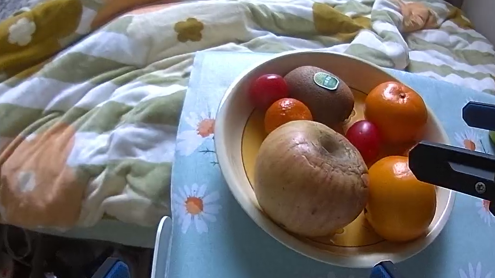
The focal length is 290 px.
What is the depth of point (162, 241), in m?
0.163
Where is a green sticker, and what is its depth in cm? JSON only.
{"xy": [323, 78], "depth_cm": 21.9}
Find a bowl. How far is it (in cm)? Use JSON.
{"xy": [238, 127], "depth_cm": 22.5}
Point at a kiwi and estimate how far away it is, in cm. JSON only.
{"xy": [331, 106], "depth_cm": 21.6}
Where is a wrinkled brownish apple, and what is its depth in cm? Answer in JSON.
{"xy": [310, 183], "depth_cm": 14.3}
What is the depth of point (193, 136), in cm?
23.8
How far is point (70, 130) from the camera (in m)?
0.466
